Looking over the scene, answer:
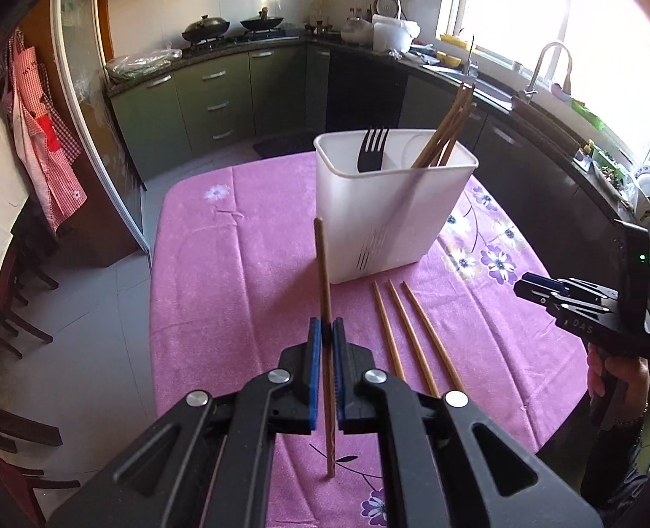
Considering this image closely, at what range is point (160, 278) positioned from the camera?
0.290 metres

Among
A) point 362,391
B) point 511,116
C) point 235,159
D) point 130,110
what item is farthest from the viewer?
point 235,159

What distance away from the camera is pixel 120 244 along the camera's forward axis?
3.433 feet

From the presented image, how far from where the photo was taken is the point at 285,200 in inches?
14.87

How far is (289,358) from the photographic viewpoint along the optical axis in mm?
92

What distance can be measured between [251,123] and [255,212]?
155.7 cm

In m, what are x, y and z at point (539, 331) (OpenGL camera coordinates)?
(0.308, -0.097, -0.268)

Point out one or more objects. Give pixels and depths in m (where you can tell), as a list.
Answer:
- white utensil holder [382,226]: 0.228 m
- sink counter [550,121]
- wooden chopstick [322,272]: 0.126 m
- black fork [372,148]: 0.221 m

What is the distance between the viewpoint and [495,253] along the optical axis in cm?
34.2

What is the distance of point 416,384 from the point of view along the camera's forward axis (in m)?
0.235

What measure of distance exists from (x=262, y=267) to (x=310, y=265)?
0.058 metres

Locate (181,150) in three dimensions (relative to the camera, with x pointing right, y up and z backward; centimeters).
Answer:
(-95.7, 75.5, -141.8)

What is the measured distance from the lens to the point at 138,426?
0.687 meters

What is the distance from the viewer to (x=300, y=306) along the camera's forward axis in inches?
11.08

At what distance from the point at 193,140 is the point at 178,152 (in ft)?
0.418

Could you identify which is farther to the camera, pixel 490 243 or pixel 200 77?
pixel 200 77

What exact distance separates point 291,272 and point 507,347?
292 mm

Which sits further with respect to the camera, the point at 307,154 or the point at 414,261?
the point at 307,154
